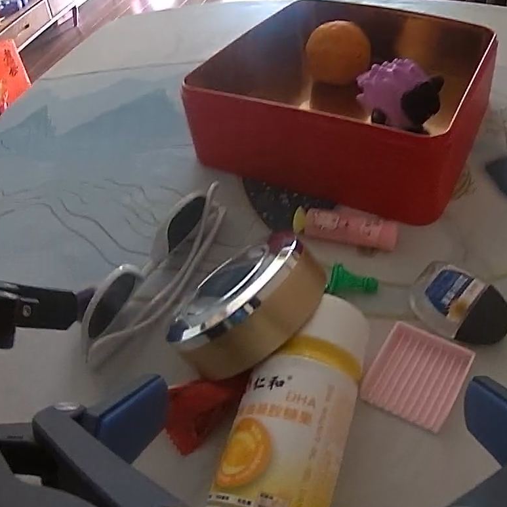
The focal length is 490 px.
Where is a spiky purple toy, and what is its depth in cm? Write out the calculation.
Pixel: (395, 95)
Opposite edges: (356, 84), (440, 102)
Apparent size = sqrt((440 - 356)^2 + (102 - 84)^2) = 86 px
Physical size ≈ 5.8 cm
Depth = focal length * physical size / apparent size = 490 * 5.8 / 86 = 33.0 cm
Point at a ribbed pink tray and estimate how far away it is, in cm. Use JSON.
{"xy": [415, 374], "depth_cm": 22.2}
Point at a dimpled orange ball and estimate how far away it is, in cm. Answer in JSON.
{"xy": [338, 52], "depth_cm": 34.5}
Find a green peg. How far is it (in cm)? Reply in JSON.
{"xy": [349, 282], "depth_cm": 25.0}
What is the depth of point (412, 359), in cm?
22.7
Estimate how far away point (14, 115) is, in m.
0.416
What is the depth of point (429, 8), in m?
0.505
